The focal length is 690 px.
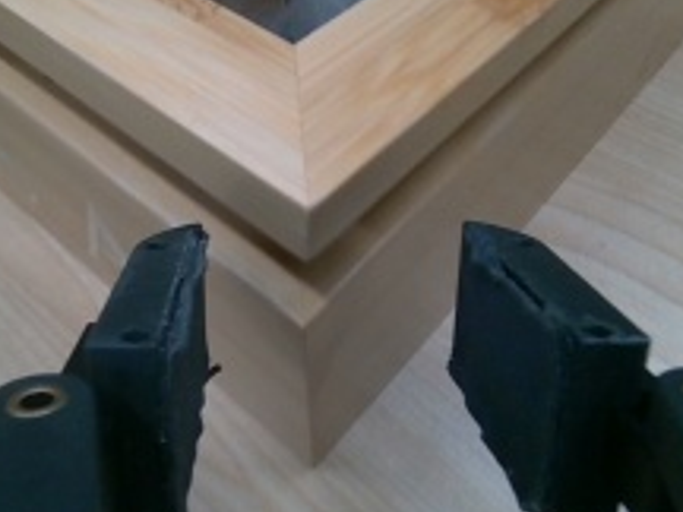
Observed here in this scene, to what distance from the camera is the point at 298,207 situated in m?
0.097

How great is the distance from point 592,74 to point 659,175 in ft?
0.209

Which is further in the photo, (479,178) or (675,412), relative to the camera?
(479,178)

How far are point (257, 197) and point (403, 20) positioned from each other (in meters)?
0.033

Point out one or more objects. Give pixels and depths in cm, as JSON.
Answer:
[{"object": "tea box", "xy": [301, 308], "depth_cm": 11.3}]

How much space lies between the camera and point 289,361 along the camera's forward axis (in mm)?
109

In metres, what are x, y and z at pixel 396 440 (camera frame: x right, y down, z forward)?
(0.013, 0.045, 0.174)

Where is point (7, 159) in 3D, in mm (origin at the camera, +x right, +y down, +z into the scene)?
(-90, -26, 176)

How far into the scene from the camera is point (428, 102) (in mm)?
106

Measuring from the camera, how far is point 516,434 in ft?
0.270

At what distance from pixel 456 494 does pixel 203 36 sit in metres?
0.122

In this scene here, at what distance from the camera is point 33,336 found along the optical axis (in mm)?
186

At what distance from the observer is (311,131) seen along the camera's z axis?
0.103 m

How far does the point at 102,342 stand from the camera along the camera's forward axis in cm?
6.8

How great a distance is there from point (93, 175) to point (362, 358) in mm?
66

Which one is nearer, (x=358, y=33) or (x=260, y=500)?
(x=358, y=33)

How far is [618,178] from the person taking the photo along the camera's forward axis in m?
0.222

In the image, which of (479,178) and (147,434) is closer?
(147,434)
